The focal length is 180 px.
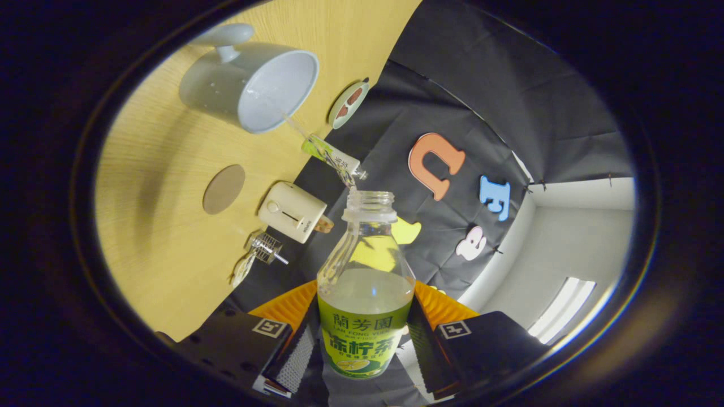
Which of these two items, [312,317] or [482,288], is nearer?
[312,317]

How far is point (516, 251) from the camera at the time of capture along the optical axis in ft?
3.447

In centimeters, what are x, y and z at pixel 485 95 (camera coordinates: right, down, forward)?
(59.1, -64.2, 58.4)

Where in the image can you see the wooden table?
[158,215]

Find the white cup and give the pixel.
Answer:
(249, 85)

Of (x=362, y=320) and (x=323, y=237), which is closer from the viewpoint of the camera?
(x=362, y=320)

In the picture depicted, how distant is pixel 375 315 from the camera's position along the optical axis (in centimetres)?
8.5

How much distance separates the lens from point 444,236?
0.911m

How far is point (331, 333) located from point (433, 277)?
3.355ft

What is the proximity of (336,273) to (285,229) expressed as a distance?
16.63 inches

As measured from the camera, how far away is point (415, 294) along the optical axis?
0.355 feet

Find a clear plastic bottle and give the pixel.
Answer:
(365, 265)

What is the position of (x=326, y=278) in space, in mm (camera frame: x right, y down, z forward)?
(-25, 51, 102)

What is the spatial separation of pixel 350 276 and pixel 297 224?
1.347 feet

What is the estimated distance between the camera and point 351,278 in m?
0.095

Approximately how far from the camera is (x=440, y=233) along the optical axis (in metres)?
0.899

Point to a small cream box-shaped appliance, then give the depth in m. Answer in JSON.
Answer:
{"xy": [291, 212], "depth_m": 0.456}

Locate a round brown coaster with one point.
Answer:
[224, 189]

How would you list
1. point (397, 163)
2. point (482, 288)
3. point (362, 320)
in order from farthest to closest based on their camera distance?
1. point (482, 288)
2. point (397, 163)
3. point (362, 320)

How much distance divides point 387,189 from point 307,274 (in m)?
0.598

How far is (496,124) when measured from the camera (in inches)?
29.00

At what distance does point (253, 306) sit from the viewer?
76.8 cm

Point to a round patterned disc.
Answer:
(348,104)
